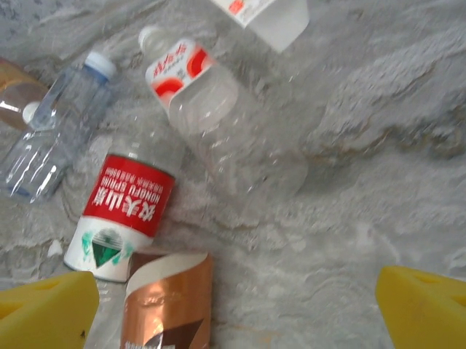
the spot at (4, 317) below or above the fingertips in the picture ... Below.
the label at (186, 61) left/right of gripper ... Left.
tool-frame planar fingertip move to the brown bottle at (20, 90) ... Left 10 inches and up 1 inch.
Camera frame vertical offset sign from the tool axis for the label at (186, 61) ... Up.
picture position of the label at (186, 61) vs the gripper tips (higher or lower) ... Higher.
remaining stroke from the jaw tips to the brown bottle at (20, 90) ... 11 inches.
